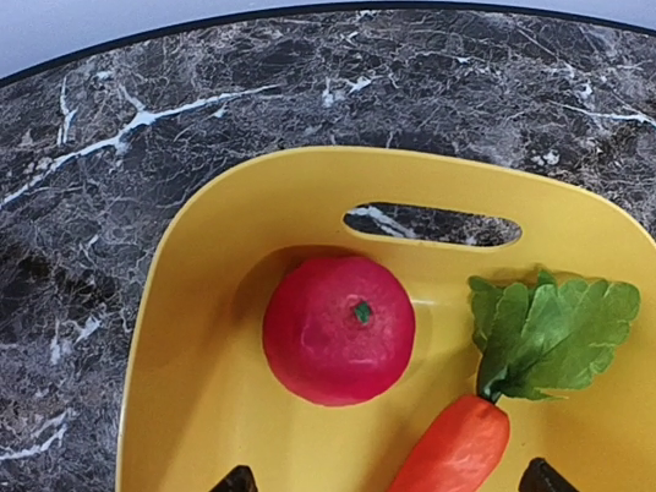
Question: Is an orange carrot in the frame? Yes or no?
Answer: yes

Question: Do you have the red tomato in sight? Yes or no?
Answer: yes

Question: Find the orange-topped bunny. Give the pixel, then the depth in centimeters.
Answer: can't see any orange-topped bunny

